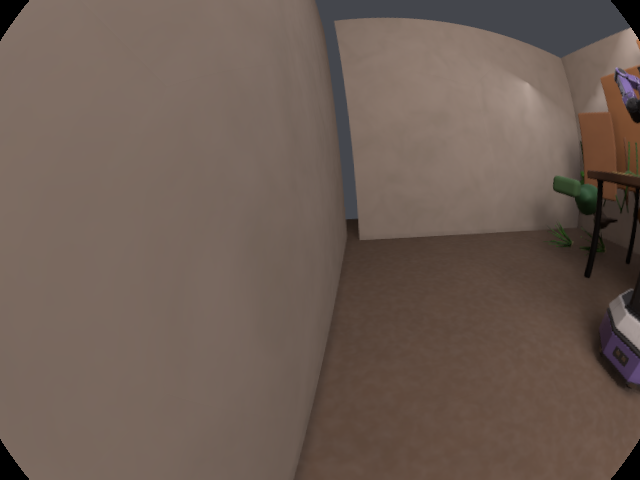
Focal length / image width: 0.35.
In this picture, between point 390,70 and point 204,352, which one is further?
point 390,70

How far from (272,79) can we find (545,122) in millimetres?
3503

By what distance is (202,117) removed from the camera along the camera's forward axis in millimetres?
219

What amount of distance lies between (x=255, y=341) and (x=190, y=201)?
0.238 metres

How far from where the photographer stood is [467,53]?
5.357 feet

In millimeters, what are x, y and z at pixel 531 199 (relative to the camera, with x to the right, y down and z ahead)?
(2695, -516, 1971)

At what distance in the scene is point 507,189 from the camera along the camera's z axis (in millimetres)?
2021

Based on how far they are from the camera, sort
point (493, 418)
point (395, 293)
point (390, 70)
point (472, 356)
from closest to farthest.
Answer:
1. point (493, 418)
2. point (472, 356)
3. point (395, 293)
4. point (390, 70)

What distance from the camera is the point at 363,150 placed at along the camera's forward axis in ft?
7.298

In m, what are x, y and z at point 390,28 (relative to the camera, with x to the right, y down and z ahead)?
(0.815, -2.446, 1.724)

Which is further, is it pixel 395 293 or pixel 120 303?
pixel 395 293

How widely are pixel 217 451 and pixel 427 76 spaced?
2964 millimetres

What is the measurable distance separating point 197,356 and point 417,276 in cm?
152.8

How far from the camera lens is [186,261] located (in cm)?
20.1

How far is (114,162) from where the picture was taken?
0.375 feet

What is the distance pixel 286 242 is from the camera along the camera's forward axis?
519 mm

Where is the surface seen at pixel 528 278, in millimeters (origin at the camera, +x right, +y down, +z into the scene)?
(1479, 273, 1114)

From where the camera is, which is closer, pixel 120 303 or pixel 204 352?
pixel 120 303

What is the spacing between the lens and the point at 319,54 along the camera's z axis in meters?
1.344

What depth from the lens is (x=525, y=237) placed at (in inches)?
73.61

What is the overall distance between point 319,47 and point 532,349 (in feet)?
7.801

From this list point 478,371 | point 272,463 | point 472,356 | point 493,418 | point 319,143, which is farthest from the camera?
point 319,143

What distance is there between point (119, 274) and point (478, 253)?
2.222m
